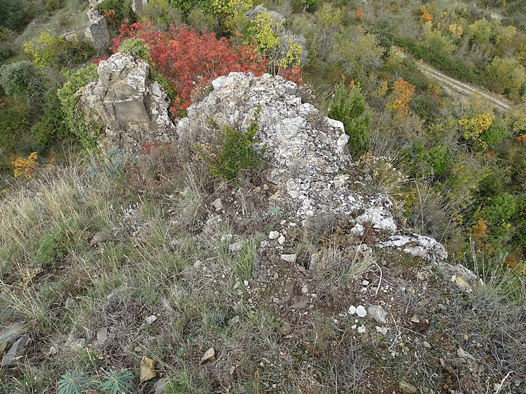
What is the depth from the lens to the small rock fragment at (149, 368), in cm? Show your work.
Edges: (145, 356), (145, 381)
Physical span parallel to the image plane ≈ 20.2 cm
Span in the image = 381 - 356 = 25 px
Focal length ≈ 300 px
Depth = focal length · physical span / span in the image = 300 · 20.2 / 25 = 242.4 cm
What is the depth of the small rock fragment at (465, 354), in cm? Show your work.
Edges: (457, 349), (473, 360)
Physical span parallel to the image plane ≈ 15.0 cm
Span in the image = √((473 - 457)² + (360 - 349)²) = 19 px
Depth = focal length · physical span / span in the image = 300 · 15.0 / 19 = 236.8 cm
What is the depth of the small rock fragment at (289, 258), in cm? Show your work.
Edges: (280, 258), (296, 258)
Physical span parallel to the image plane ≈ 16.5 cm
Span in the image = 296 - 280 = 16 px
Depth = focal length · physical span / span in the image = 300 · 16.5 / 16 = 309.4 cm
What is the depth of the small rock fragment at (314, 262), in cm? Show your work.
Edges: (315, 252), (312, 270)
Physical span parallel to the image plane ≈ 17.7 cm
Span in the image = √((315 - 312)² + (270 - 252)²) = 18 px
Depth = focal length · physical span / span in the image = 300 · 17.7 / 18 = 295.0 cm
